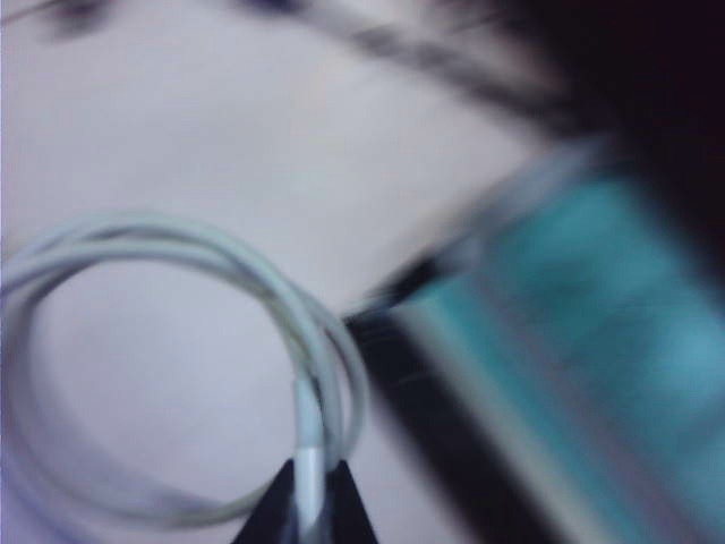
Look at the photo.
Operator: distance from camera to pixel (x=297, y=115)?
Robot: roughly 0.403 m
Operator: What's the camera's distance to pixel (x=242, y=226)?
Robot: roughly 0.369 m
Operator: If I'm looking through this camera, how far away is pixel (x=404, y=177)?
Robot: roughly 0.406 m
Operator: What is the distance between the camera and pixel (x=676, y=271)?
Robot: roughly 0.310 m
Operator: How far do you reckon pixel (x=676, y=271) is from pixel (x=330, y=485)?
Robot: roughly 0.290 m
